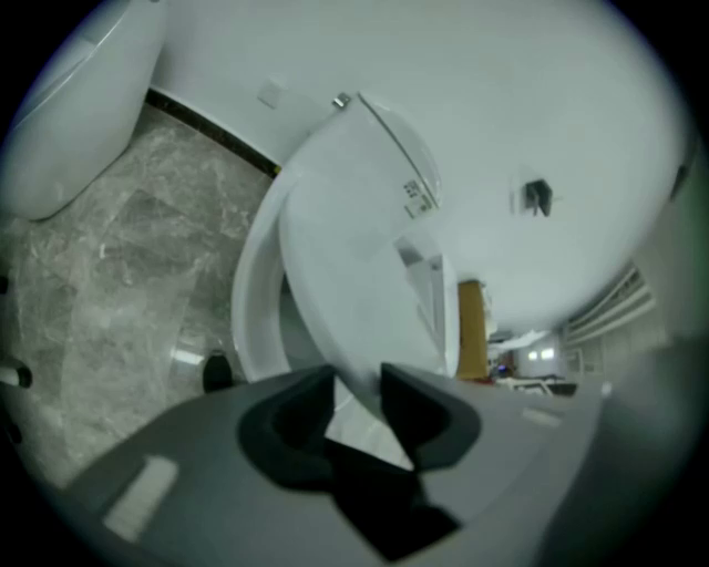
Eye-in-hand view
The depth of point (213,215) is 49.5 cm.
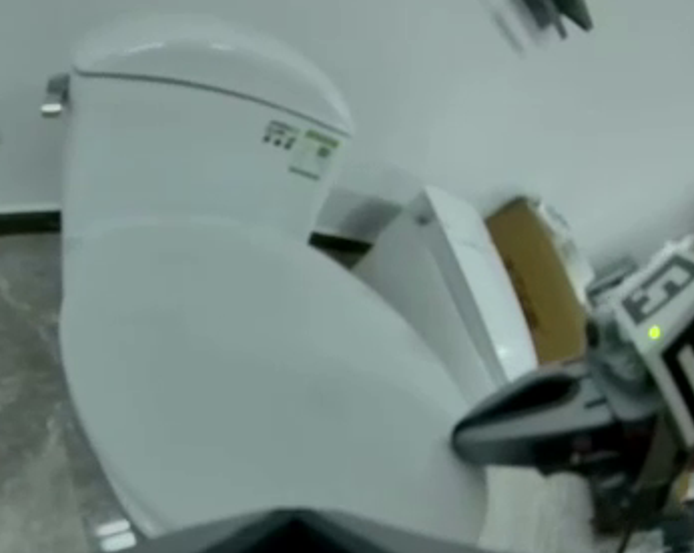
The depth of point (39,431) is 37.5 cm.
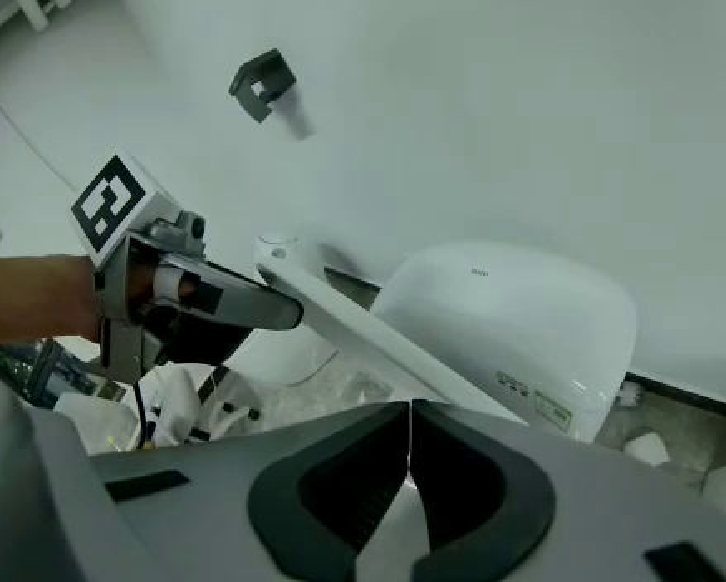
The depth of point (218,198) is 143.4 cm.
